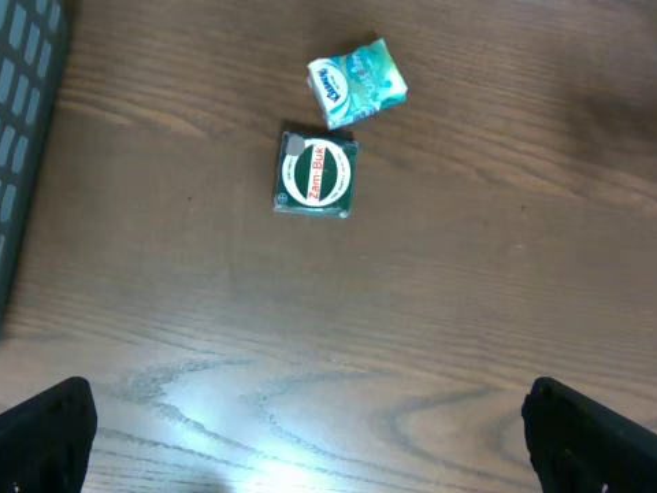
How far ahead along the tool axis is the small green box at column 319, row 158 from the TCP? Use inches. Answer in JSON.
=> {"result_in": 11.3}
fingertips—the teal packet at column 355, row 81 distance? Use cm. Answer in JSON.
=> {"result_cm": 31.5}
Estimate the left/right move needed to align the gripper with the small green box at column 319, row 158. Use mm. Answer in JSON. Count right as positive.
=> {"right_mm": 11}
